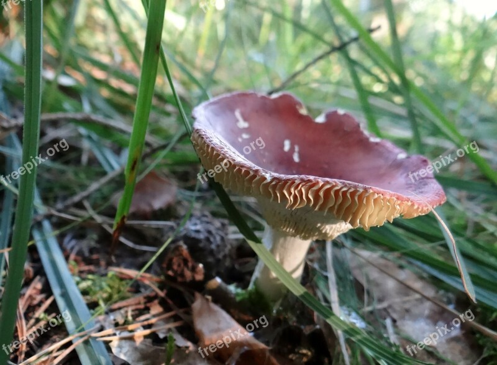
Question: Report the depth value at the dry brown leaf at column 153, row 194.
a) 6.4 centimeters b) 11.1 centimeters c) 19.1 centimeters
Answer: c

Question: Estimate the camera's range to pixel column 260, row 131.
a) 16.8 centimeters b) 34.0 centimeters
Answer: a

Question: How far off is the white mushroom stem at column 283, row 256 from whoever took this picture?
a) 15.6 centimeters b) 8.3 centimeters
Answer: a

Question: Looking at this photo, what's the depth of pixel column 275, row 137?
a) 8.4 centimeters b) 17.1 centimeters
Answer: b

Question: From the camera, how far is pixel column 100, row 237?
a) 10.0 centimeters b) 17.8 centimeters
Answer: b

